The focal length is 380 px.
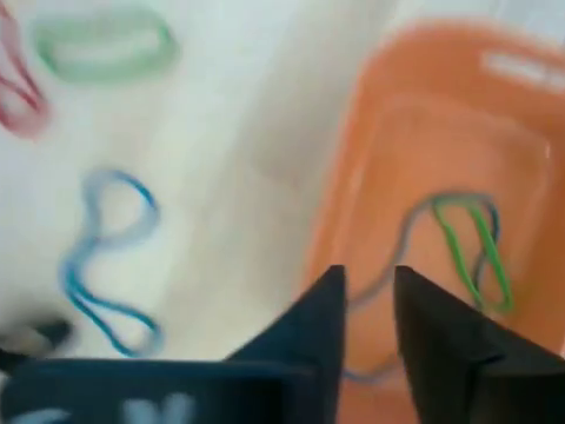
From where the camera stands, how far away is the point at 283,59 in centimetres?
21.7

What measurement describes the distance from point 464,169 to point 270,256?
0.412 ft

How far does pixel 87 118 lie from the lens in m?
0.233

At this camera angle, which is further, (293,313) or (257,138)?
(257,138)

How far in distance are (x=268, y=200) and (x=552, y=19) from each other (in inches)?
7.51

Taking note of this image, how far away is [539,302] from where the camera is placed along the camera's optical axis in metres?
0.201

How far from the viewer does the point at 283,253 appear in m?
0.233

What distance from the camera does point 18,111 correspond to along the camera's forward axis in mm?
237

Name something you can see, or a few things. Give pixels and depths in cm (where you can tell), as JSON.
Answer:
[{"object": "bluish band", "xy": [404, 240]}, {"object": "bin", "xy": [460, 154], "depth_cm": 21.0}, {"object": "green band", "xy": [474, 252]}]

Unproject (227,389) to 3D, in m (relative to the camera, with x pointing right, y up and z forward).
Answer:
(-0.005, -0.016, 0.036)

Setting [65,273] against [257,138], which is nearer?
[257,138]

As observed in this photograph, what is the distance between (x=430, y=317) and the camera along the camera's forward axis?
7.1 cm

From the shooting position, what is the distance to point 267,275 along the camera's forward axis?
236mm

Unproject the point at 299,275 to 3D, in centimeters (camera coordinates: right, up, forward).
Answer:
(1.1, -3.9, 23.4)

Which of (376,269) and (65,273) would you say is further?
(65,273)

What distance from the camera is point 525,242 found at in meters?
0.213

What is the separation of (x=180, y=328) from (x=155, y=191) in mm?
87

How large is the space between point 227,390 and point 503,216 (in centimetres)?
22.2
